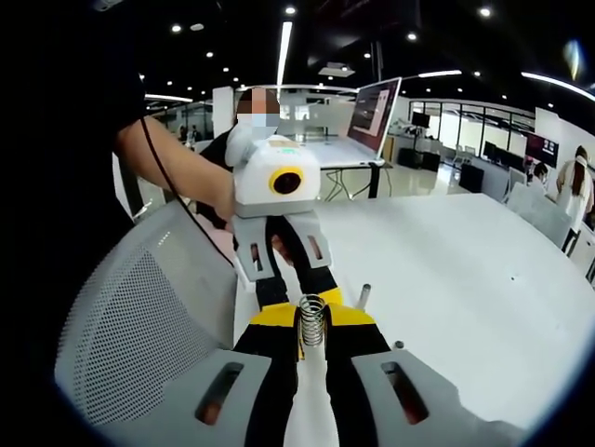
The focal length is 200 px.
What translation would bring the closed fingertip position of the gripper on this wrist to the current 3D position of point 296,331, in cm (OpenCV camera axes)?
(-0.9, -1.0, -4.4)

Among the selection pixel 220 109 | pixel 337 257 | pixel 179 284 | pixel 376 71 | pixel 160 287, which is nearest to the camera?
pixel 160 287

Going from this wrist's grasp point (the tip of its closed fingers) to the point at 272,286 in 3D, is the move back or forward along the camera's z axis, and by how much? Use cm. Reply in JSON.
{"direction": "forward", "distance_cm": 2.4}

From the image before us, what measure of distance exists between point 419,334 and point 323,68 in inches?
223.40

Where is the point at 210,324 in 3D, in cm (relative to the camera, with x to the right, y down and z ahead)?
(-13.4, 14.7, 22.4)

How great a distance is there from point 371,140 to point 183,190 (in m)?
0.510

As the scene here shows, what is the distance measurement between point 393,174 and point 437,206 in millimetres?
3529

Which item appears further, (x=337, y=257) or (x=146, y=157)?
(x=337, y=257)

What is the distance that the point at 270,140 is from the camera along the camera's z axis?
148 mm

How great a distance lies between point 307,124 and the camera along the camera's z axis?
206.27 inches

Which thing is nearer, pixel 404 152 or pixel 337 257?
pixel 337 257

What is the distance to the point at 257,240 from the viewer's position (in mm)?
167

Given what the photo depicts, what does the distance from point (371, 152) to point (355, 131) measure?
204 millimetres

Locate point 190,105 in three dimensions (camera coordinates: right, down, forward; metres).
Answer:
(-3.384, -3.334, 4.316)

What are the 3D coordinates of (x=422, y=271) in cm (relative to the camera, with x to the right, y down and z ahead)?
(23.6, 10.4, 33.8)

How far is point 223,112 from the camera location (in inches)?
173.46

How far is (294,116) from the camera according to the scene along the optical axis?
203.83 inches

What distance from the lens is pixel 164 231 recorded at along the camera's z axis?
0.211 m

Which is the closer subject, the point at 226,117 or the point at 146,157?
the point at 146,157

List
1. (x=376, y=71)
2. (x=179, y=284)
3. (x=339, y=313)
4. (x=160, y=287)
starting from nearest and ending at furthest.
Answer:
(x=339, y=313) → (x=160, y=287) → (x=179, y=284) → (x=376, y=71)

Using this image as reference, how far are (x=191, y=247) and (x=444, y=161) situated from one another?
606.1 cm

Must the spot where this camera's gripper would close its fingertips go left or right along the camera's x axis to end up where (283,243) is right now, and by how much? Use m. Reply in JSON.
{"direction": "left", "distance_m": 0.028}

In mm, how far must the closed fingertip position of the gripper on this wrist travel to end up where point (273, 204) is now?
91

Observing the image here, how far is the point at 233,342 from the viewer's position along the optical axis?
0.730 ft

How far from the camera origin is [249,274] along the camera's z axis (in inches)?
5.92

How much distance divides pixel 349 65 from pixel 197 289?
18.949ft

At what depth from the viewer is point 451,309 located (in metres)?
0.245
